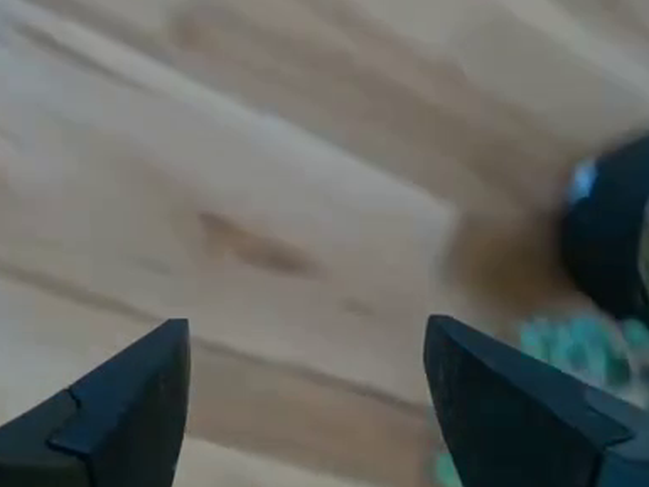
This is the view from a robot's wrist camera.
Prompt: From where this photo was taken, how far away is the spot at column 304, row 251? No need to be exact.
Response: ~0.23 metres

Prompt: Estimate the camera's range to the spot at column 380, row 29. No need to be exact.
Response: ~0.23 metres

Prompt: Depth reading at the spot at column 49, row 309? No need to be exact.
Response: ~0.20 metres

